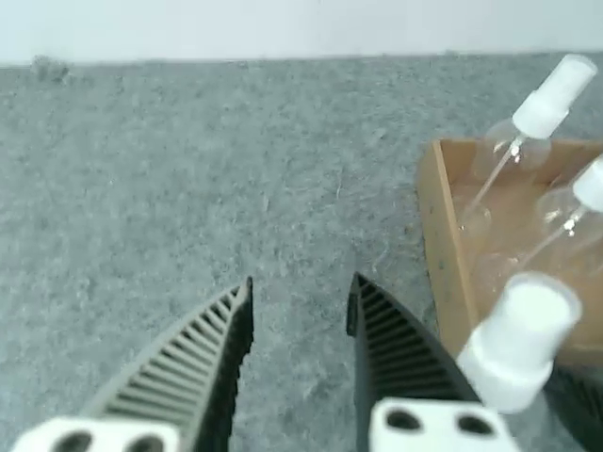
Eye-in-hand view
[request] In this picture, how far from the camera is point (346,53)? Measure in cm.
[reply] 41.1 cm
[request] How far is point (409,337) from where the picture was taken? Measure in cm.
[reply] 10.1 cm
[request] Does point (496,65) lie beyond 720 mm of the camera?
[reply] no
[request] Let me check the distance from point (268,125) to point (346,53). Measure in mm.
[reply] 122 mm
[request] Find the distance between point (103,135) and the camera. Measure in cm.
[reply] 35.1 cm
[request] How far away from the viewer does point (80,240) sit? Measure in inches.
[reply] 11.8 in
